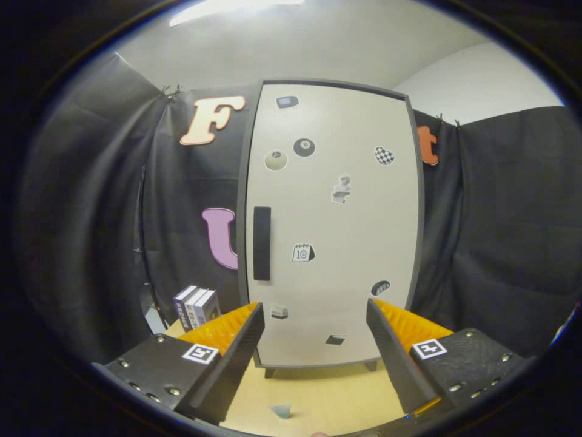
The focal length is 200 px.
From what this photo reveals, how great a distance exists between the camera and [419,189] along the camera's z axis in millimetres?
371

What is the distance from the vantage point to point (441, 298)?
952 mm

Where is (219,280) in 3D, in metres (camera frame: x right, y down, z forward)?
(-0.327, 0.310, 0.807)

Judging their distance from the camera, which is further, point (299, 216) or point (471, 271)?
point (471, 271)

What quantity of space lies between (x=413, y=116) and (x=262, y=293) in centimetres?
60.6

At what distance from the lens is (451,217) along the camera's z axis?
0.920 meters

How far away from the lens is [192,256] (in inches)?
31.62

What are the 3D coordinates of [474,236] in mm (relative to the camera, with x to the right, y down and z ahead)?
(1069, 108, 789)

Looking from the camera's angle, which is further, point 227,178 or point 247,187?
point 227,178

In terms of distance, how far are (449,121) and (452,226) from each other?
91.0 centimetres

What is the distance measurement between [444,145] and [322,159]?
1.112m

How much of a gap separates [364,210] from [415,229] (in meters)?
0.134

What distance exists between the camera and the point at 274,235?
1.235 ft

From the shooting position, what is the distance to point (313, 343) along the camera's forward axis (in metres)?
0.379

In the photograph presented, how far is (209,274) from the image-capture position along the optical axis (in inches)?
31.70

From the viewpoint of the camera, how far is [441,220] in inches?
35.57

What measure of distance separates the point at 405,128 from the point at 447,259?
1.044m

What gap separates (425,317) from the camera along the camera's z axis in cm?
96.0

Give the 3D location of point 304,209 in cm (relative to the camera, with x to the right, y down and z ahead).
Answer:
(2.4, -1.9, 37.6)

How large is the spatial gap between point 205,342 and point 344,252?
333 millimetres
